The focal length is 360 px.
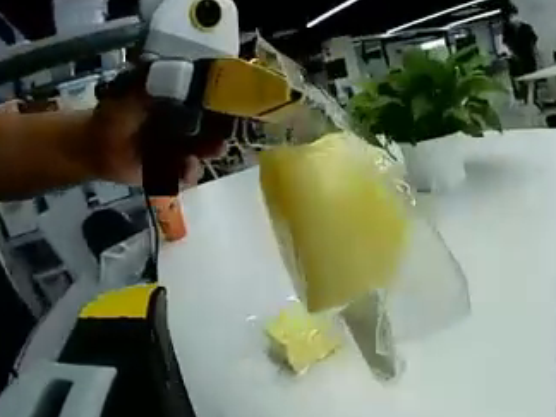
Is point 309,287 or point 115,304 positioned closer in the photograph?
point 115,304

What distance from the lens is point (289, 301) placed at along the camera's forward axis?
21.81 inches

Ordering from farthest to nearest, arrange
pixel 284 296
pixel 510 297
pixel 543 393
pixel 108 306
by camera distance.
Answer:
pixel 284 296 → pixel 510 297 → pixel 543 393 → pixel 108 306

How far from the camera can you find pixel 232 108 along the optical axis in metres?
0.17

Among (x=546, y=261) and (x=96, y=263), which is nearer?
(x=546, y=261)

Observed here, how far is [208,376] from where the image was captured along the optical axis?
42.7cm

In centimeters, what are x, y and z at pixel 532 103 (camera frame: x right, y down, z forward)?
(268.6, -103.3, 302.6)

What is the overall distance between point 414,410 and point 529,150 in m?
0.82

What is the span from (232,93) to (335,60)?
5.51m

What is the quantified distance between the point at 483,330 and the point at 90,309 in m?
0.38

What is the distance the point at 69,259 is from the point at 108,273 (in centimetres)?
16.2

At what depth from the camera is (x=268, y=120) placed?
16.1cm

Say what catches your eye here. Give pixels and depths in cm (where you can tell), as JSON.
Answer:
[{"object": "plant", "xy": [435, 95], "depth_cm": 67.3}, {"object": "clear bag", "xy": [417, 278]}, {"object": "yellow block", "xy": [330, 217], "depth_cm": 12.3}, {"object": "yellow scrap", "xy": [304, 335], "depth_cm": 39.4}]

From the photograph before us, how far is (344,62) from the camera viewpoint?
5122 mm

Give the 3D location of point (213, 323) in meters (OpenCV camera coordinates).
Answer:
(-0.107, 0.183, 0.551)

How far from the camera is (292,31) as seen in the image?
5448 millimetres

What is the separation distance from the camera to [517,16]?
395.2 cm

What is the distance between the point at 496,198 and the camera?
24.33 inches
